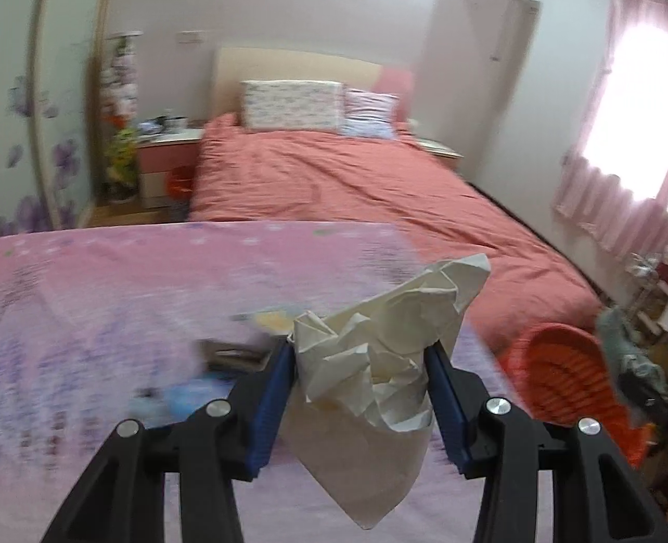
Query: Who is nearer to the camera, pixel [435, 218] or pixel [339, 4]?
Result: pixel [435, 218]
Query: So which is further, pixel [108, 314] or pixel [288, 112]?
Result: pixel [288, 112]
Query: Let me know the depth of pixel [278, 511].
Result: approx. 0.6 ft
